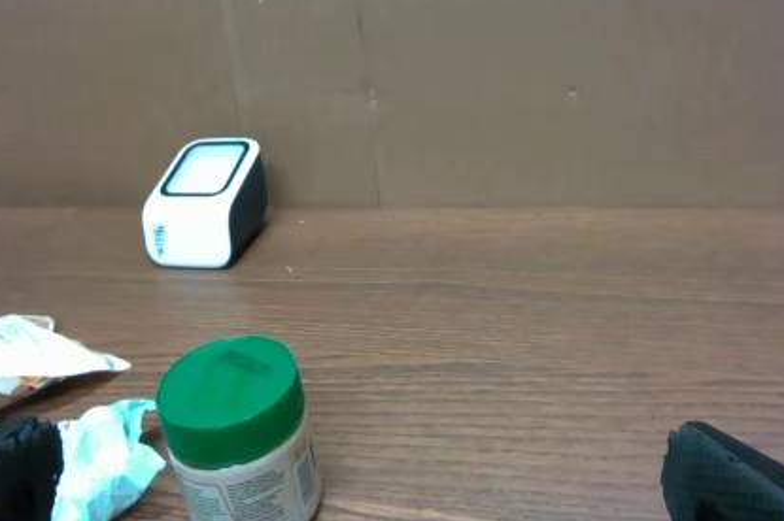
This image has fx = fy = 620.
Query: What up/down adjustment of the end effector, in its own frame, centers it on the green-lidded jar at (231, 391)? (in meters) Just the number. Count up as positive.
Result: -0.111
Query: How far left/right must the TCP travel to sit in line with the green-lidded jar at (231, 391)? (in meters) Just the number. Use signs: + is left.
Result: +0.065
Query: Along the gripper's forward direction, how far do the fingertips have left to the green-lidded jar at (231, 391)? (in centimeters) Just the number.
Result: 14.8
